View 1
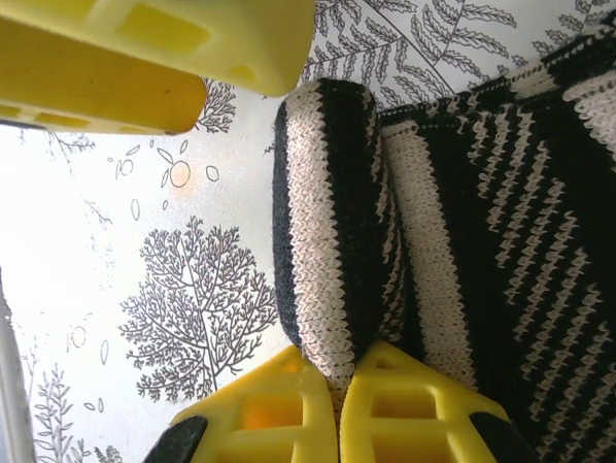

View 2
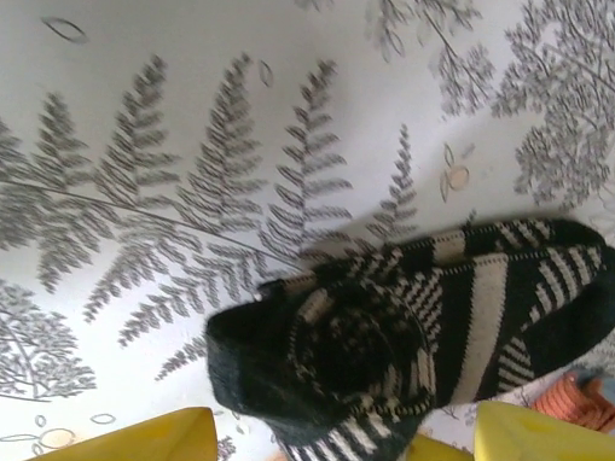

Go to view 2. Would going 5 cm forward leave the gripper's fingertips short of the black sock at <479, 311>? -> Yes.
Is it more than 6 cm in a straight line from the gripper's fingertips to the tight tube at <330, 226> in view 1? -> No.
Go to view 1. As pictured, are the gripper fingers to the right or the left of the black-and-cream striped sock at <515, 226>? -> left
